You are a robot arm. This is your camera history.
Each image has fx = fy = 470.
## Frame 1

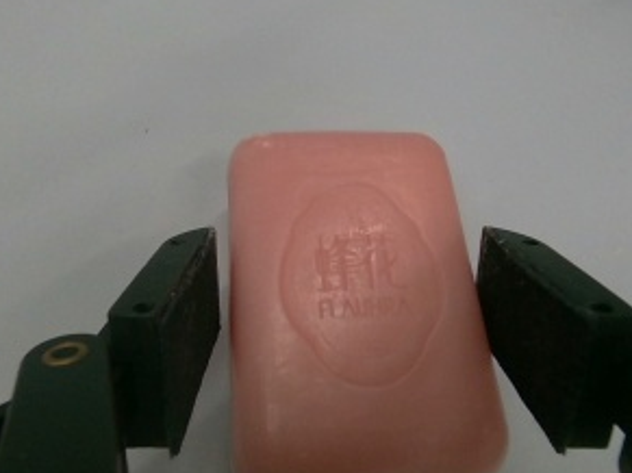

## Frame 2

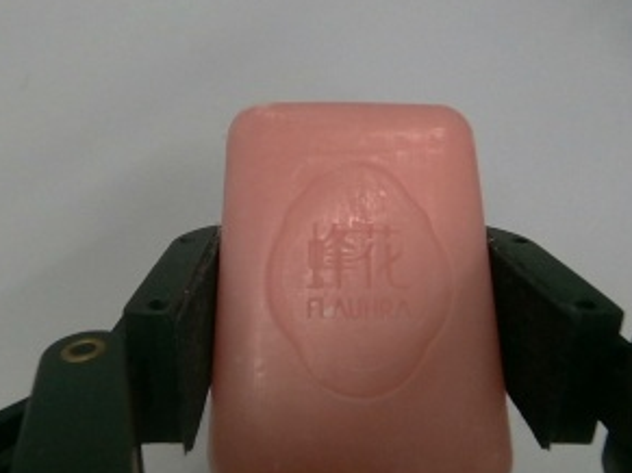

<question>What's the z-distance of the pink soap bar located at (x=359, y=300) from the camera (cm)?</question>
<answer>Approximately 7.9 centimeters</answer>
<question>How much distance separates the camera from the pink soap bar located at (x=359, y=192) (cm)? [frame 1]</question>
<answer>Approximately 8.5 centimeters</answer>
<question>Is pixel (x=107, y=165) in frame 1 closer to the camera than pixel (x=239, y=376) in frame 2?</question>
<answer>No</answer>
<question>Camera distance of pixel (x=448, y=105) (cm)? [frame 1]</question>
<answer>Approximately 15.3 centimeters</answer>
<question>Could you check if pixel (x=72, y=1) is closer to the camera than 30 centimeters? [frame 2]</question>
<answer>Yes</answer>
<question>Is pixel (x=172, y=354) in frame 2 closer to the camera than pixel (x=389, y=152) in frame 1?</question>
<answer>Yes</answer>
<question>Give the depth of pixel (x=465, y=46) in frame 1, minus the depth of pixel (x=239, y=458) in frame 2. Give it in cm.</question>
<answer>9.1 centimeters</answer>
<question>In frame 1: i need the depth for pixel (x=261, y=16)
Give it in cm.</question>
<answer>Approximately 15.9 centimeters</answer>
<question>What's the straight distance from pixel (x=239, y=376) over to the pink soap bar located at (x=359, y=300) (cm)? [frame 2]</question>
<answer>Approximately 2.3 centimeters</answer>
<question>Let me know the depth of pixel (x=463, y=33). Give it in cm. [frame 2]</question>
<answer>Approximately 20.9 centimeters</answer>
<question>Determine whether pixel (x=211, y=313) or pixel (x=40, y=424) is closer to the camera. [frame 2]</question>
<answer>Pixel (x=40, y=424)</answer>
